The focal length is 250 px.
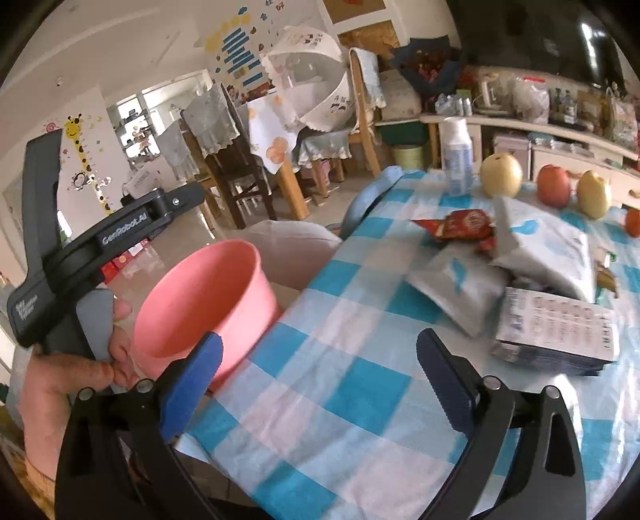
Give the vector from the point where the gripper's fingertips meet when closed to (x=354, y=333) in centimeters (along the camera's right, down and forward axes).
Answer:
(3.1, 3.0, 10.4)

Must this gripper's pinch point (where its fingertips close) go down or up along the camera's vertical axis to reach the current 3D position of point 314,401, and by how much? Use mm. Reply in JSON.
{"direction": "down", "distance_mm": 79}

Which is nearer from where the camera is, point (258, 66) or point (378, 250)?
point (378, 250)

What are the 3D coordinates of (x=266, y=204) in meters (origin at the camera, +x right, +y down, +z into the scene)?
(-0.335, -0.367, 1.436)

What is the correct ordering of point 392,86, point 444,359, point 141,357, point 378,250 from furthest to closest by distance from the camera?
point 392,86 > point 378,250 > point 141,357 > point 444,359

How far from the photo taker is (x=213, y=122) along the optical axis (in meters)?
1.056

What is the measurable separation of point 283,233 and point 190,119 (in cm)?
126.8

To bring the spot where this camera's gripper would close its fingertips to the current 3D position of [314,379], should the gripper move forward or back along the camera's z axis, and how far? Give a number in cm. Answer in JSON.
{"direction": "forward", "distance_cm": 7.5}

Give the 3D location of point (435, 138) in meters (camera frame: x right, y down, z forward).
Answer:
(0.642, -0.720, 1.162)

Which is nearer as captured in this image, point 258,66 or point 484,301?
point 484,301

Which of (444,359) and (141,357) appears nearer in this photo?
(444,359)

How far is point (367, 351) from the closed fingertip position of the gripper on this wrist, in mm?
101

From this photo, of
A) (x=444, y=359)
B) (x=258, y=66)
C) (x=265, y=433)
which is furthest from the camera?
(x=258, y=66)

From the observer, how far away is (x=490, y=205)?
32.7cm

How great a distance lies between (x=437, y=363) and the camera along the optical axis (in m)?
0.087

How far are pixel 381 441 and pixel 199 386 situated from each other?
0.140 meters

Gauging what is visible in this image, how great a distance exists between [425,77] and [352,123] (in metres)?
0.511

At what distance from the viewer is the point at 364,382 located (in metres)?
0.189

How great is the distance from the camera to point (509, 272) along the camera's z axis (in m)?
0.196

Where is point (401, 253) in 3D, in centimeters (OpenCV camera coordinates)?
(10.1, -1.4, 30.3)

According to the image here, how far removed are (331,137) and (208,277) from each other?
1.209 meters

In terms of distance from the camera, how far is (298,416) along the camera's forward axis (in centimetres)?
17.9

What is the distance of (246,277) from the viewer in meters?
0.368

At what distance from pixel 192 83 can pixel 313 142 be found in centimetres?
395.1

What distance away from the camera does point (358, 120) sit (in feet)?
3.878

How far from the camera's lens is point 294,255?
414 millimetres

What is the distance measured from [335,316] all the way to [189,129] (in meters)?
1.500
